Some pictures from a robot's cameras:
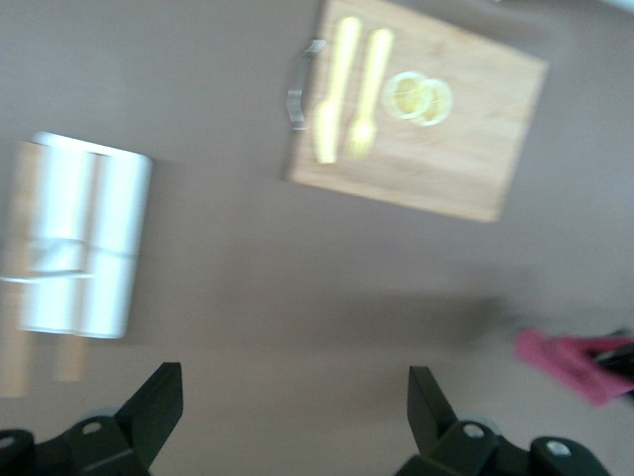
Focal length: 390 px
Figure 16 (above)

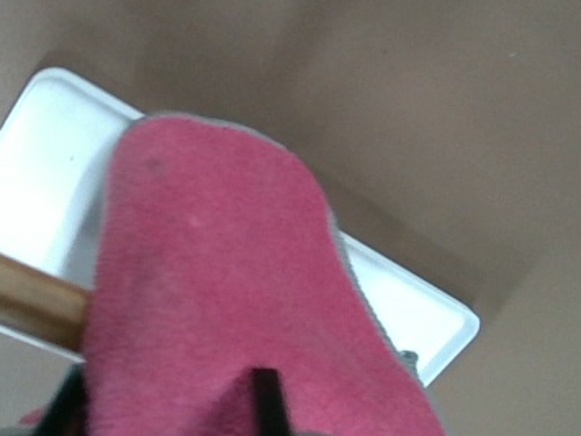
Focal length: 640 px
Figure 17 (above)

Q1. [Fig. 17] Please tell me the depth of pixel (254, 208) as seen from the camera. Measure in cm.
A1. 18.7

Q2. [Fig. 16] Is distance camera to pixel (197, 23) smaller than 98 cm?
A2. Yes.

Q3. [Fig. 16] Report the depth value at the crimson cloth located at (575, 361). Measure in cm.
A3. 52.1

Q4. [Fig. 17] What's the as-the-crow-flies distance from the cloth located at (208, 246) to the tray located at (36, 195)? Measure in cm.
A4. 9.6

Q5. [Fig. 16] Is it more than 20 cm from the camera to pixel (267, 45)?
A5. Yes.

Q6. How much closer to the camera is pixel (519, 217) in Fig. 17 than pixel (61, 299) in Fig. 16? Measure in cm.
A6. 14.3

